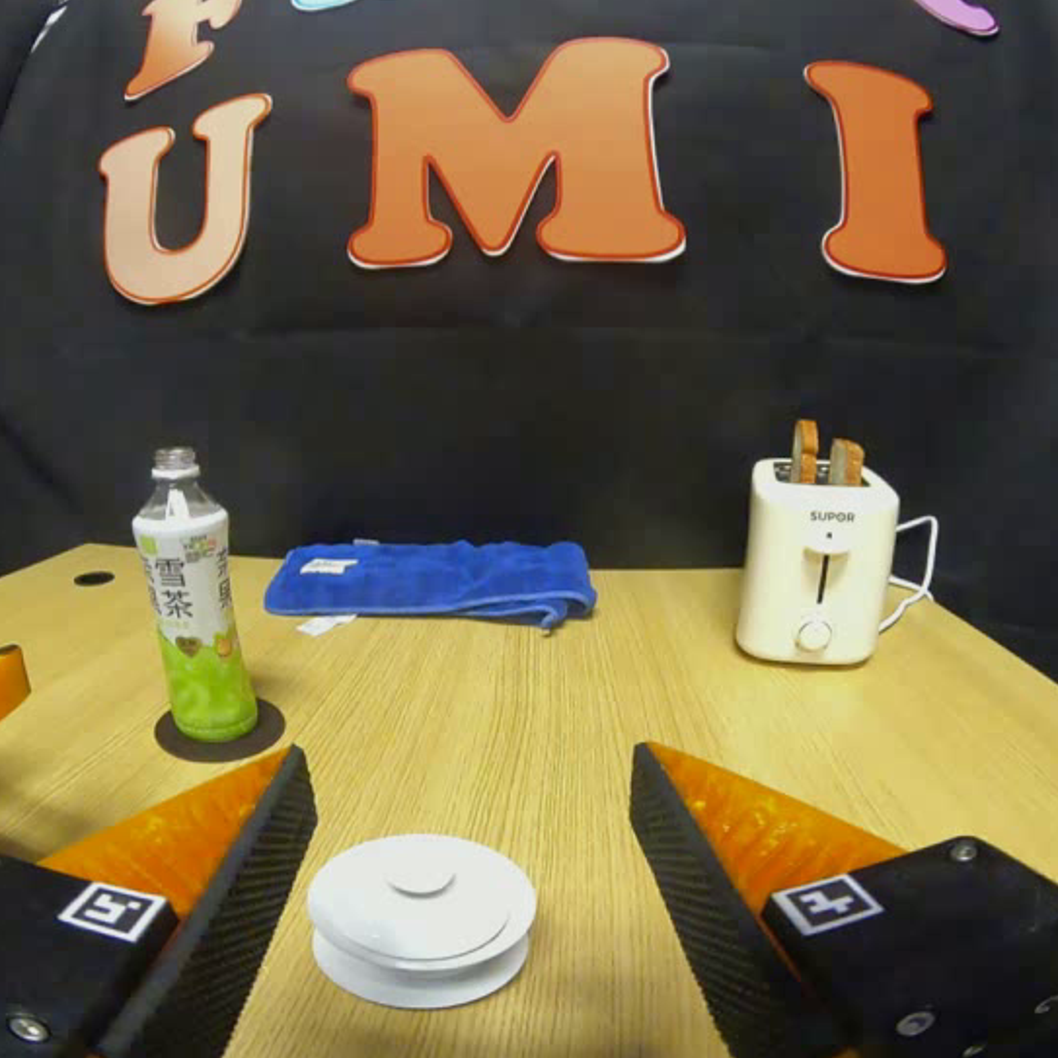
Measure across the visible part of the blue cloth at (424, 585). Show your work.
Physical size ≈ 32.2 cm
Edges: (269, 585), (591, 585)
Size in the image = 591 - 269 = 322 px
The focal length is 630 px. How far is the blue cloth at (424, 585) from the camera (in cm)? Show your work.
Depth = focal length × physical size / size in the image = 630 × 32.2 / 322 = 63.0 cm
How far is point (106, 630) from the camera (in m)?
0.508
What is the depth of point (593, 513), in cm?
66.3
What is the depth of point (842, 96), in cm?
47.6
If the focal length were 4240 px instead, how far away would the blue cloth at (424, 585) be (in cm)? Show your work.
Depth = focal length × physical size / size in the image = 4240 × 32.2 / 322 = 424.0 cm
